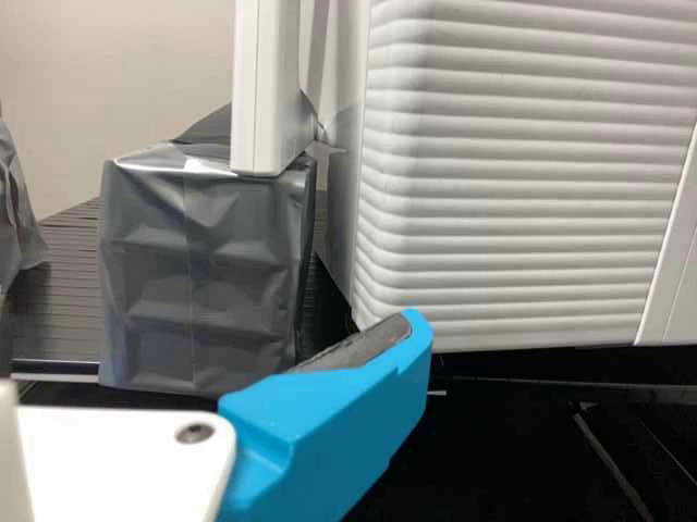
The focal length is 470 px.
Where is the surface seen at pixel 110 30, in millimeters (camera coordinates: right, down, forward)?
(-320, -312, 649)

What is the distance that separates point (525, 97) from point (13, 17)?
764 mm

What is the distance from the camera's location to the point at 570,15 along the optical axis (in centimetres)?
16.7

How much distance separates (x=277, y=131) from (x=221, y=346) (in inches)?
4.12

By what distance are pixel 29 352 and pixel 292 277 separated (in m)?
0.171

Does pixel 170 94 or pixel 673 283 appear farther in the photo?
pixel 170 94

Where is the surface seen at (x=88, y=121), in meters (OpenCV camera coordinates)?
(-0.371, -0.202, 0.688)

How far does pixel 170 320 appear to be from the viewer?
22.1 cm

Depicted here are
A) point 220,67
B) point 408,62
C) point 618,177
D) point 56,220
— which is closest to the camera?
point 408,62

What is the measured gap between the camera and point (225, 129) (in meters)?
0.264

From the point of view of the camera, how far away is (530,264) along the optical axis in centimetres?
19.9

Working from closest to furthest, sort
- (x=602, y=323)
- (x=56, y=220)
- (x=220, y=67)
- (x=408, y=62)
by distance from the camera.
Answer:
(x=408, y=62) → (x=602, y=323) → (x=56, y=220) → (x=220, y=67)

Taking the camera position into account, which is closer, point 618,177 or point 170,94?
point 618,177

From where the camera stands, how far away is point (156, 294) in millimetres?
217

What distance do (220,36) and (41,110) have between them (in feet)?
0.926

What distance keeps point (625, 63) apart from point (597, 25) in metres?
0.018

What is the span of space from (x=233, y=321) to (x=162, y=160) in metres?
0.078

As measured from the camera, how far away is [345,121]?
23.4cm

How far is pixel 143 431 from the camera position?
63 millimetres

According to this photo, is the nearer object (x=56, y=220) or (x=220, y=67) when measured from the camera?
(x=56, y=220)

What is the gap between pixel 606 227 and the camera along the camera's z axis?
19.7 centimetres

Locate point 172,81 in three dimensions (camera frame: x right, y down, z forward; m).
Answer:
(-0.243, -0.252, 0.665)

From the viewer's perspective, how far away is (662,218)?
0.199 metres
